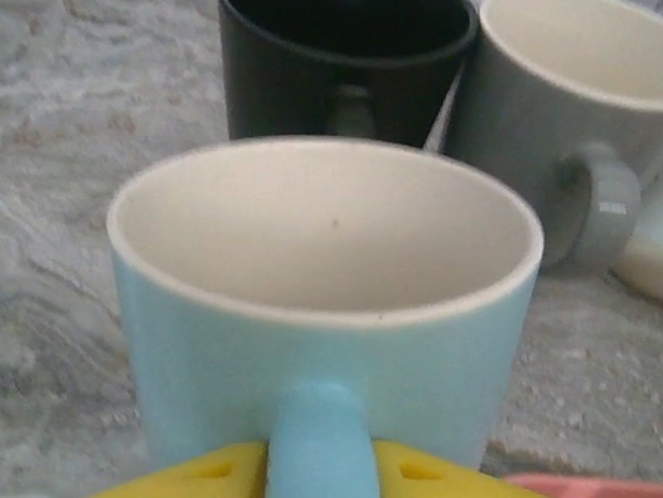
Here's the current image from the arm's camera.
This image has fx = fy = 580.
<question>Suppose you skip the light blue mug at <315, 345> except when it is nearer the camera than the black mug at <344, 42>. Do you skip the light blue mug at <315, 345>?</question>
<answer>no</answer>
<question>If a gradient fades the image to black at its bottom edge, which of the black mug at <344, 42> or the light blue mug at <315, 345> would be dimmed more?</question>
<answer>the light blue mug</answer>
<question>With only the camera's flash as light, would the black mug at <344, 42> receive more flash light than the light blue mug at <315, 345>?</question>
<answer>no</answer>
